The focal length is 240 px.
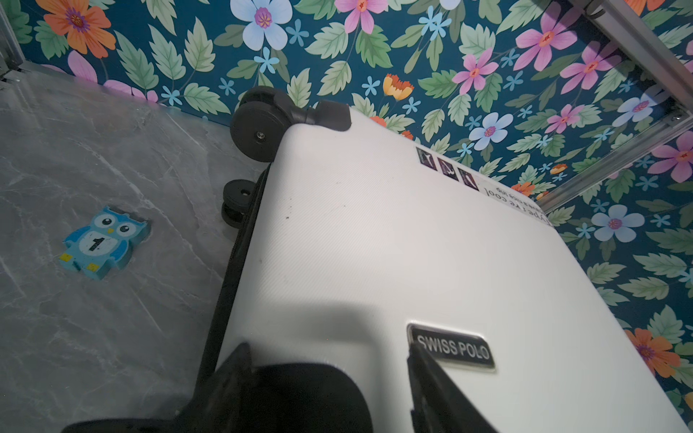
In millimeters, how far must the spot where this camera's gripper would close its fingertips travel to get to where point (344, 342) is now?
7

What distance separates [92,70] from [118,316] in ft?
1.290

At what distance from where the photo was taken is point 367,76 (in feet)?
1.430

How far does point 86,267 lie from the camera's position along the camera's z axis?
236 millimetres

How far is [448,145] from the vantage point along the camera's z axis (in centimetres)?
55.5

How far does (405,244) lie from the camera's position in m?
0.145

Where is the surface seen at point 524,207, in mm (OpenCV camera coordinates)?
(206, -13, 263)

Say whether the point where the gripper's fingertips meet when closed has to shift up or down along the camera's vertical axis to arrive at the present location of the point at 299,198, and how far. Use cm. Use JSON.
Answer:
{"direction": "up", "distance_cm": 6.2}

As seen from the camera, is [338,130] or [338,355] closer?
[338,355]

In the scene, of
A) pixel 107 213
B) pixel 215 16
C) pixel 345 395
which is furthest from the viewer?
pixel 215 16

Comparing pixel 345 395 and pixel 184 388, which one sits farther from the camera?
pixel 184 388

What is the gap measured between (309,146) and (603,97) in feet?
2.190

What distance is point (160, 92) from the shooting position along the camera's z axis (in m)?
0.425

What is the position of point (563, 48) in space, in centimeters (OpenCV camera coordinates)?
(39.5, -27.6, 41.9)

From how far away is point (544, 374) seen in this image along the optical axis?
0.450 feet

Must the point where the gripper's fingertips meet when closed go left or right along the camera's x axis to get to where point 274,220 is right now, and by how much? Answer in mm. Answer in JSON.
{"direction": "left", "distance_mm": 30}

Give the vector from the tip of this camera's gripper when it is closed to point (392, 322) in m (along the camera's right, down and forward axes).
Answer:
(0.027, -0.007, 0.017)

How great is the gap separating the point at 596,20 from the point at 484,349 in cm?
54.9

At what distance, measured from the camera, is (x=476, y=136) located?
1.777ft

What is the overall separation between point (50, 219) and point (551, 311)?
0.470 m

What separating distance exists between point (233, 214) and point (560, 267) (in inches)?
14.45

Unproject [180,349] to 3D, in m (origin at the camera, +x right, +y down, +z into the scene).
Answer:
(-0.156, 0.122, 0.244)

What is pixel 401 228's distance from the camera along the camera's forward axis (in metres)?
0.151

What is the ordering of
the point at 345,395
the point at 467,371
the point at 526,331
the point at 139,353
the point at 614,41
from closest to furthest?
the point at 345,395 < the point at 467,371 < the point at 526,331 < the point at 139,353 < the point at 614,41

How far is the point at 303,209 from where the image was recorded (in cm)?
12.9

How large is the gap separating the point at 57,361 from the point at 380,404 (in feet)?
0.930
